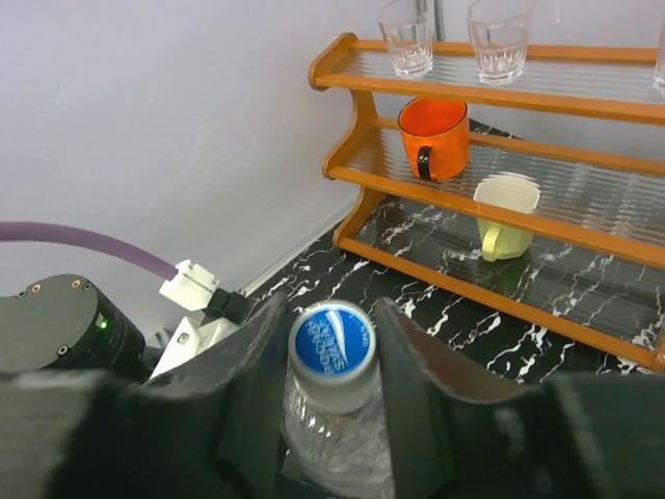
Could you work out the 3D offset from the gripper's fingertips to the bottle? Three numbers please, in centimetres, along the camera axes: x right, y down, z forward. [0.2, 4.9, 0.5]
